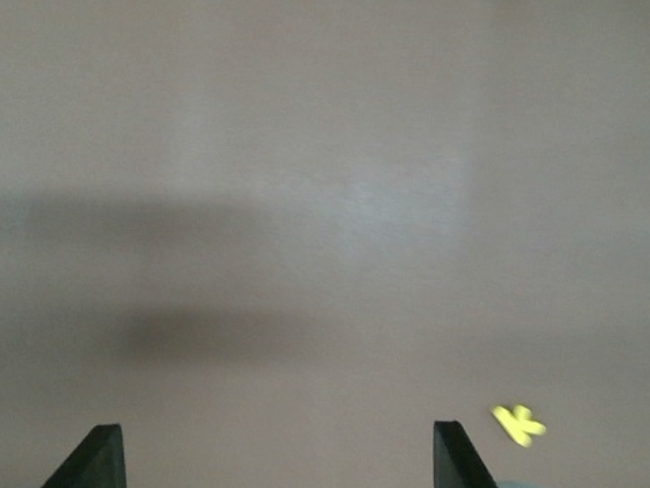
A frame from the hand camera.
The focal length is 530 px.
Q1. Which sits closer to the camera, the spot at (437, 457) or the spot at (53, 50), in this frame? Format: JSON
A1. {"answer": "spot at (437, 457)"}

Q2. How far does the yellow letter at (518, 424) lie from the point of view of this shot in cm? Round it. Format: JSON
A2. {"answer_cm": 37}

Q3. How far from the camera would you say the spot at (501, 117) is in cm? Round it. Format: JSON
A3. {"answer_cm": 37}

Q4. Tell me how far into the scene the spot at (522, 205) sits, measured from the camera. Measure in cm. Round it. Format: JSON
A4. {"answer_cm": 37}

